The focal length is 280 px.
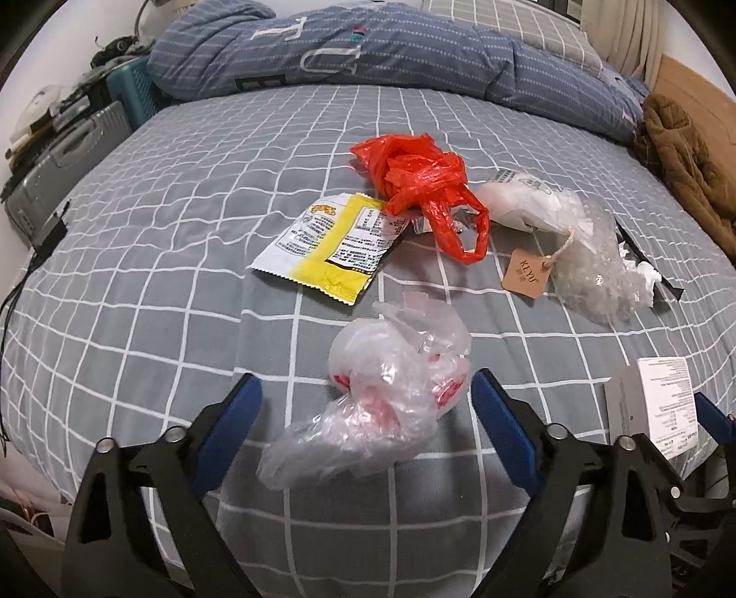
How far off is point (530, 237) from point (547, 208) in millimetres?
47

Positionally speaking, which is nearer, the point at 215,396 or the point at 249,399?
the point at 249,399

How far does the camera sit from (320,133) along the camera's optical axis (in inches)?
13.64

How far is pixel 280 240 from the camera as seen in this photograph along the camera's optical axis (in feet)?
0.612

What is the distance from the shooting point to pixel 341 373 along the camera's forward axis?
0.107m

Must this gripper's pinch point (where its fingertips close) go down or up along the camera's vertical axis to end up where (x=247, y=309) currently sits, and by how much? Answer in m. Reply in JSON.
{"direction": "up", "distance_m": 0.030}

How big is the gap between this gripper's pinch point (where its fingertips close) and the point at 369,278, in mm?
63

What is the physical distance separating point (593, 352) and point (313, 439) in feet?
0.644

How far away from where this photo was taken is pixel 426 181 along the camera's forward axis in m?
0.144

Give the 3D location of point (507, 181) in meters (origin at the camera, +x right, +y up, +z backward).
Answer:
(0.119, 0.102, -0.201)

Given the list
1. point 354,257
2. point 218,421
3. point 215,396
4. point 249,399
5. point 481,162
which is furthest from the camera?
point 481,162

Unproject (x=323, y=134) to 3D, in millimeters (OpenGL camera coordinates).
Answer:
(-58, 234, -342)

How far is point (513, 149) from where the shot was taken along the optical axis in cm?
35.2

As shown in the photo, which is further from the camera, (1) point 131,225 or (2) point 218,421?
(1) point 131,225

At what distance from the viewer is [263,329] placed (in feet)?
0.509

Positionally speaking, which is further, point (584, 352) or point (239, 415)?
point (584, 352)

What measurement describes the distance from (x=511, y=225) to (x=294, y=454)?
206mm

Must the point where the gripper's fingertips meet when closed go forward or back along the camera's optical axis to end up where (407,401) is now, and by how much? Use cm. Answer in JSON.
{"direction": "back", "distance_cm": 3.2}

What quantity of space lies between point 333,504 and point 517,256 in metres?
0.201

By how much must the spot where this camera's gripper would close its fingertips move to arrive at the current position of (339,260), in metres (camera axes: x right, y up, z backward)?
(-0.016, 0.062, -0.048)

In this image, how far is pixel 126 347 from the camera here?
0.147 m

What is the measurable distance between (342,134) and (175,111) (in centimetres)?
66.4

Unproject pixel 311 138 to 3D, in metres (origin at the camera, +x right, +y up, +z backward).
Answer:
(-0.074, 0.223, -0.334)

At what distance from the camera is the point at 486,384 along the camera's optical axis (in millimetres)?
97

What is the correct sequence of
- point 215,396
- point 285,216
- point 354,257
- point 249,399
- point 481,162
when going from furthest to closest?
point 481,162 > point 285,216 > point 354,257 > point 215,396 > point 249,399

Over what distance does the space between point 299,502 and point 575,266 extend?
0.756 ft

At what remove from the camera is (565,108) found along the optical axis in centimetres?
50.0
